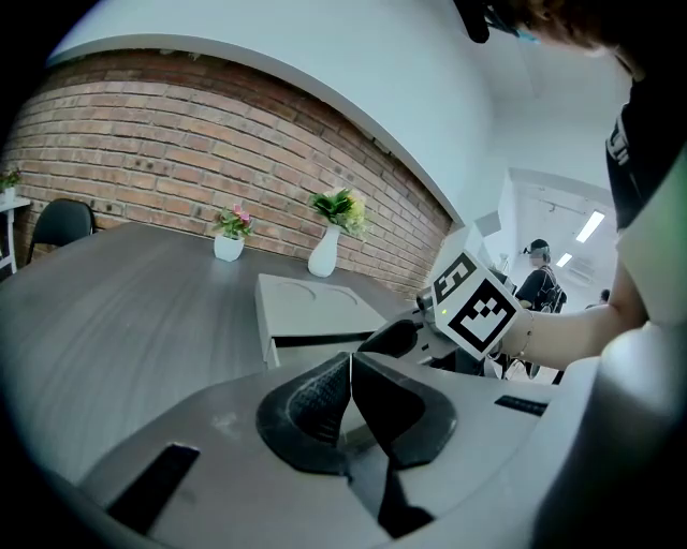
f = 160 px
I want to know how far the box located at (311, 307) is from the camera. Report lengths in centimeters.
26.8 centimeters

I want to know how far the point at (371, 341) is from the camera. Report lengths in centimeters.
22.4 centimeters

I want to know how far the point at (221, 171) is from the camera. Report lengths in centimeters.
42.9 centimeters

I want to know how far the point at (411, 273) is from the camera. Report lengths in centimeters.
120.9 centimeters

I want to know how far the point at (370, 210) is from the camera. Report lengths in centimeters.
80.9 centimeters

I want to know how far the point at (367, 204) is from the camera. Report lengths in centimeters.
78.5 centimeters

